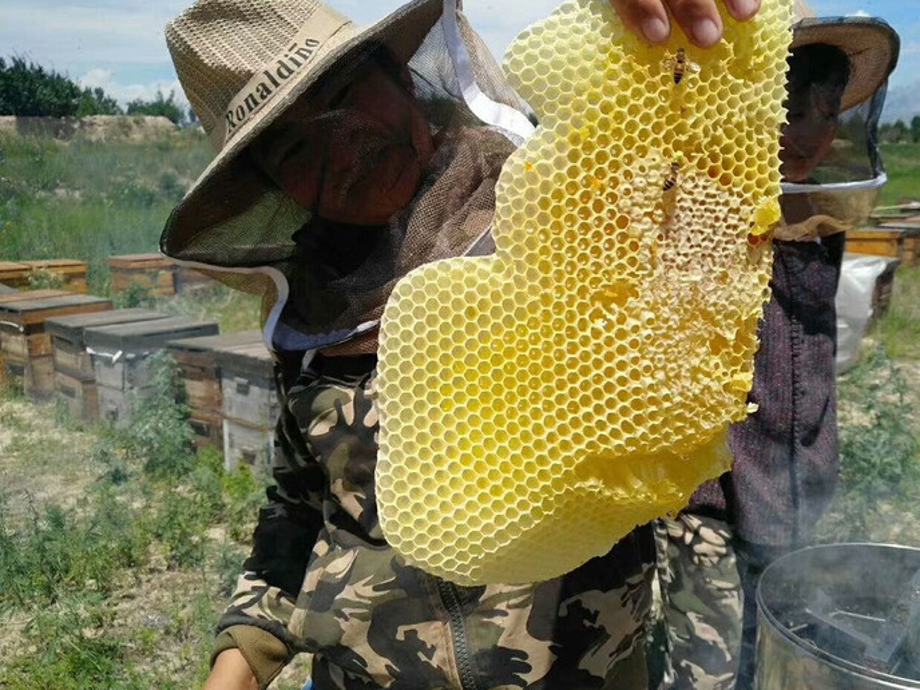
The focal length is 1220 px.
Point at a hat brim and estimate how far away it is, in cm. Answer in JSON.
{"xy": [240, 169], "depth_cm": 130.2}
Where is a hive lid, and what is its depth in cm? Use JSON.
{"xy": [146, 333], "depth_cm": 343.0}
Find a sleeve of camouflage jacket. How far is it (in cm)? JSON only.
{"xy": [277, 559], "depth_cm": 139.8}
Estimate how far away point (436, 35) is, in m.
1.246
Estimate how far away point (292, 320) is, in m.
1.328
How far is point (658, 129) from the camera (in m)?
1.089
